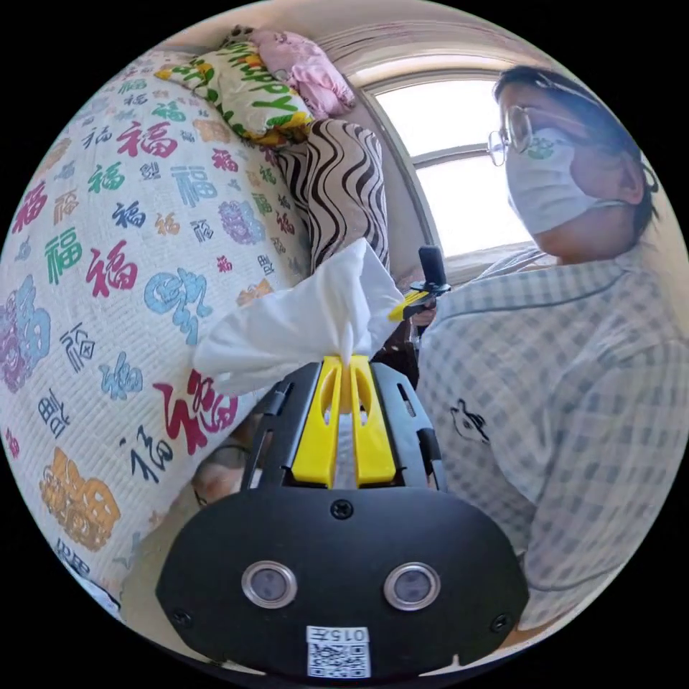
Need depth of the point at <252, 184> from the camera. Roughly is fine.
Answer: Approximately 0.57 m.
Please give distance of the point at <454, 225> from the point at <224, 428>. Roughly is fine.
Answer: Approximately 1.63 m.
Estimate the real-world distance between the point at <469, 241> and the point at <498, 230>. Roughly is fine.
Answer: Approximately 0.25 m.
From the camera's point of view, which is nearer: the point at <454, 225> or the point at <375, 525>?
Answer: The point at <375, 525>.
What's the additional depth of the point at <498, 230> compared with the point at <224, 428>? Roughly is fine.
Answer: Approximately 0.61 m.
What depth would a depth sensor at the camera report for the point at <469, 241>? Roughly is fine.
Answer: Approximately 1.13 m.
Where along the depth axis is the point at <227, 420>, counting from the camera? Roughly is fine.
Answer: Approximately 0.41 m.
